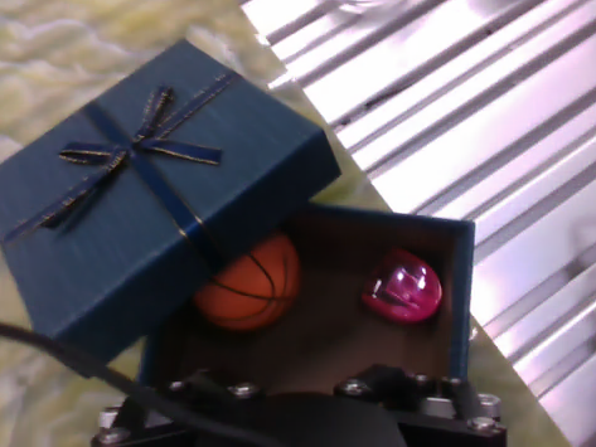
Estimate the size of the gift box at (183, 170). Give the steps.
Actual size ≈ 14.6 cm
Edges: (17, 288), (280, 103)
Apparent size = √((280 − 17)² + (288 − 103)²) = 322 px
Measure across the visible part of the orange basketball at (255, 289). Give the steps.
Actual size ≈ 5.3 cm
Edges: (214, 322), (296, 258)
Apparent size = √((296 − 214)² + (322 − 258)²) = 104 px
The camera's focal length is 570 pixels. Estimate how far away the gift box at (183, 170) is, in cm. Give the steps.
Distance = focal length × actual size / apparent size = 570 × 14.6 / 322 = 25.8 cm
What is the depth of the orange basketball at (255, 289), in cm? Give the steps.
Distance = focal length × actual size / apparent size = 570 × 5.3 / 104 = 29.0 cm
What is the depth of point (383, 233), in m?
0.307
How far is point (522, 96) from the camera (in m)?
0.378
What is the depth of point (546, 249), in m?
0.348
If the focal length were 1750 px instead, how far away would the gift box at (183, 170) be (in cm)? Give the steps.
Distance = focal length × actual size / apparent size = 1750 × 14.6 / 322 = 79.3 cm
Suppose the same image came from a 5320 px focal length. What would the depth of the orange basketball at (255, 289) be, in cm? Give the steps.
Distance = focal length × actual size / apparent size = 5320 × 5.3 / 104 = 271.1 cm
